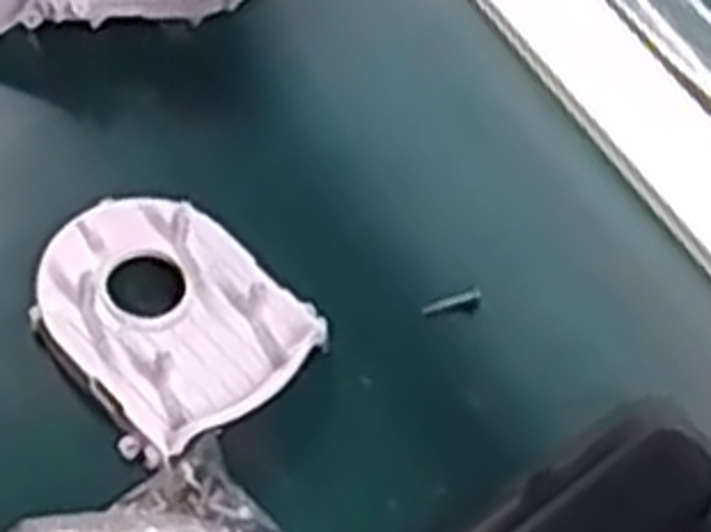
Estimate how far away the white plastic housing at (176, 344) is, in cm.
44.3
